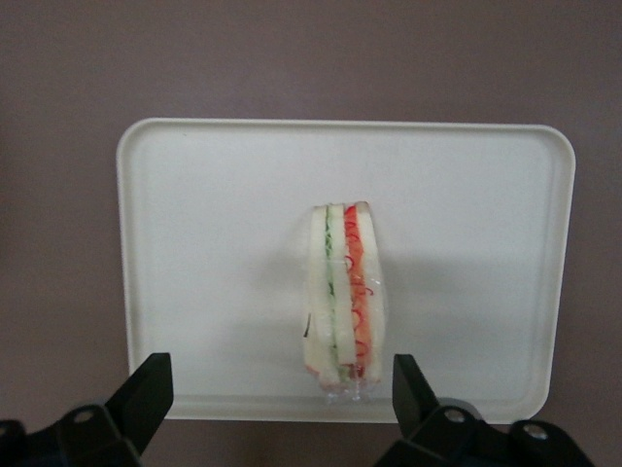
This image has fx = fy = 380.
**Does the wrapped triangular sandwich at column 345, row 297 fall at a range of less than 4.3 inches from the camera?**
No.

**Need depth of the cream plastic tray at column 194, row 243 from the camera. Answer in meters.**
It's roughly 0.328 meters from the lens.

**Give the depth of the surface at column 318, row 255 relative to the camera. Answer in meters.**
The depth is 0.276 meters.

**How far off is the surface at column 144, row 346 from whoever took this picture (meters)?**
That's 0.341 meters.

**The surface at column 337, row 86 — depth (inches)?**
The surface at column 337, row 86 sits about 12.2 inches away.

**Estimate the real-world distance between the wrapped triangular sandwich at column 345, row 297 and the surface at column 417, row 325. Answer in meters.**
They're about 0.110 meters apart.

